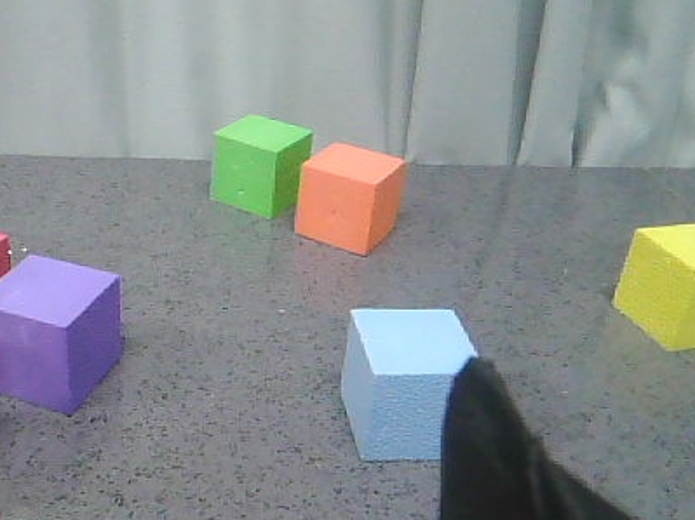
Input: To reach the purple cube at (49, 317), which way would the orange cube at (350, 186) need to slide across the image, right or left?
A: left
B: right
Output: A
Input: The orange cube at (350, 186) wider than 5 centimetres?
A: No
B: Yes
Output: B
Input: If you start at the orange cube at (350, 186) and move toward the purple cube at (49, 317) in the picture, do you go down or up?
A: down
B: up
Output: A
